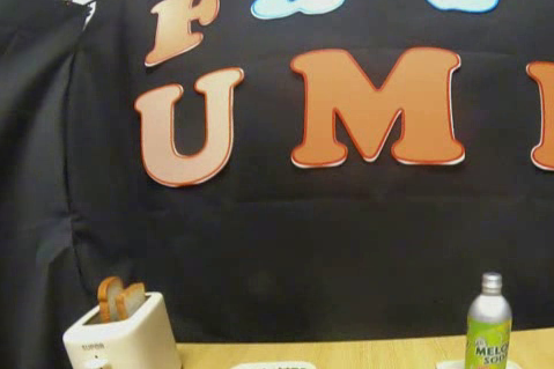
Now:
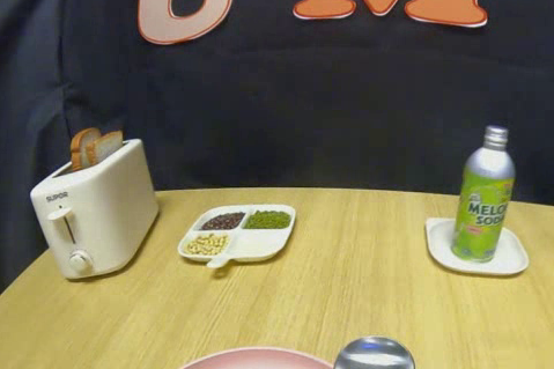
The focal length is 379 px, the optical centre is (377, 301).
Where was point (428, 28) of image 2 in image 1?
[414, 169]
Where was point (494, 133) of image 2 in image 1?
[490, 281]
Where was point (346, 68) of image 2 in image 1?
[344, 222]
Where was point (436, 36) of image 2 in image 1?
[421, 176]
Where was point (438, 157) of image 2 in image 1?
[438, 302]
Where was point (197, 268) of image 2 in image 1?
out of view
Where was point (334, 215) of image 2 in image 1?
out of view
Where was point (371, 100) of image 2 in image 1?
[370, 251]
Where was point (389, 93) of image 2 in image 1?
[384, 243]
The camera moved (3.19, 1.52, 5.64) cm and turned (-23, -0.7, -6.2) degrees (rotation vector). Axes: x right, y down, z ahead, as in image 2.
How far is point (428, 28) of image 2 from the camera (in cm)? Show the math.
Match in image 1: (414, 169)
Lens distortion: too large to triangulate
Depth by eye ~ 47.6 cm
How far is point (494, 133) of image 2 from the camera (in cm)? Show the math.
Match in image 1: (490, 281)
Lens distortion: too large to triangulate
Depth by eye ~ 36.8 cm
